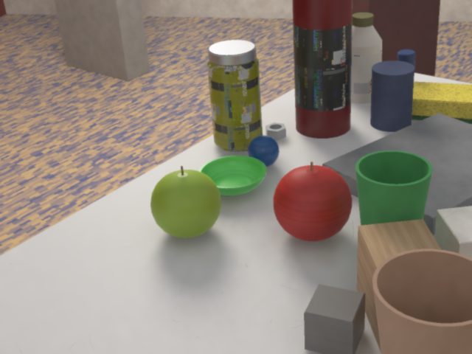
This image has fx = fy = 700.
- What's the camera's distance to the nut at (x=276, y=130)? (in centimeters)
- ~94.3 centimeters
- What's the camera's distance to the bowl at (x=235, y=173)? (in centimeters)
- ~86.2 centimeters
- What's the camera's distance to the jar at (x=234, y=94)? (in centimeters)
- ~88.0 centimeters
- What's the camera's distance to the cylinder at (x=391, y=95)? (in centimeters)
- ~92.3 centimeters
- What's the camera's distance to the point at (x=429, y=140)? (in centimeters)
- ~87.0 centimeters
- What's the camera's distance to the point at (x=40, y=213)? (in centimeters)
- ~246.2 centimeters
